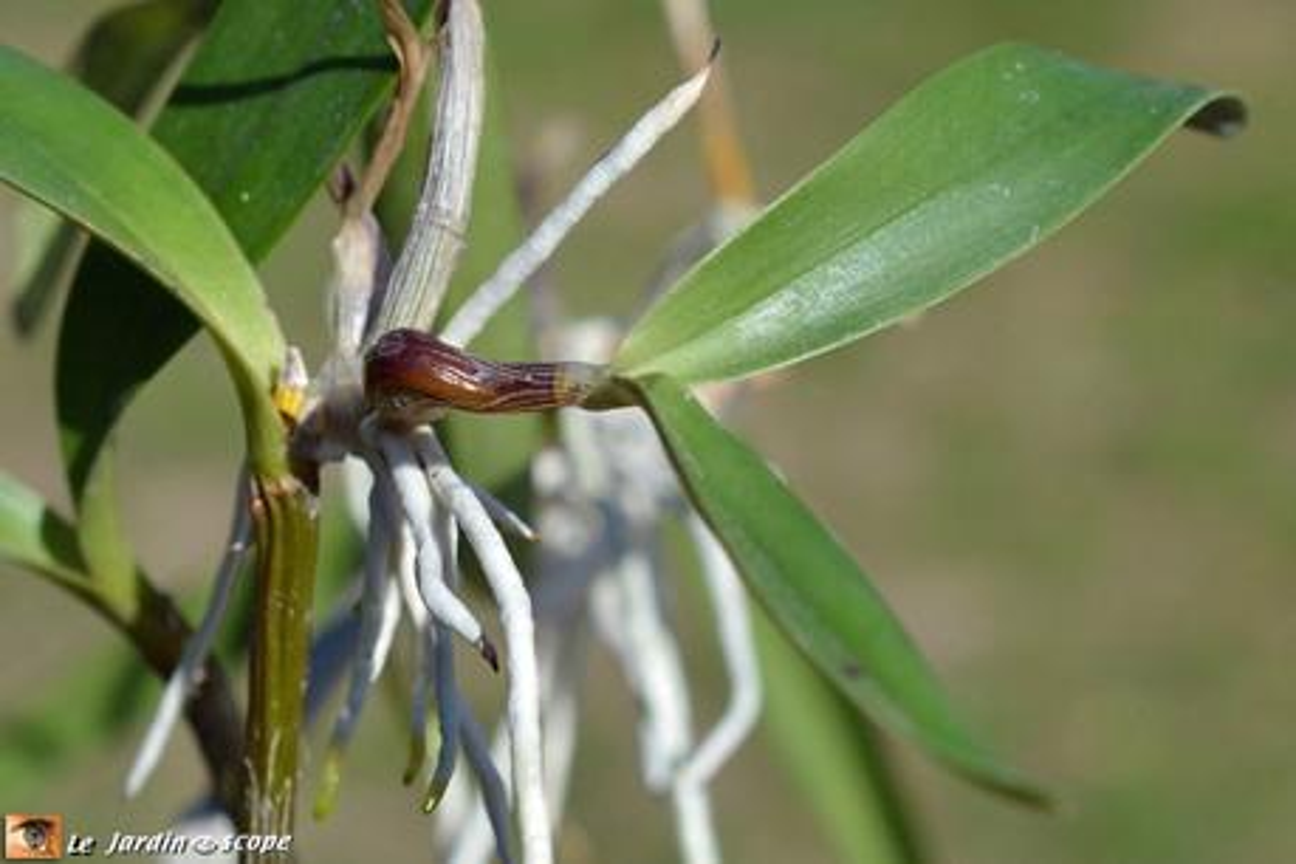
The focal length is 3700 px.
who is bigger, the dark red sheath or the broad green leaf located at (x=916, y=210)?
broad green leaf

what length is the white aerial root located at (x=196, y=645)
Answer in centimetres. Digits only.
2.9

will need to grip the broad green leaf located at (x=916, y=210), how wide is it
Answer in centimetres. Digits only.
1.4

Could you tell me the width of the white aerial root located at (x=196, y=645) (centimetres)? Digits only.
0.2

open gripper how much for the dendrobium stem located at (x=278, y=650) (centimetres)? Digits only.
0.4

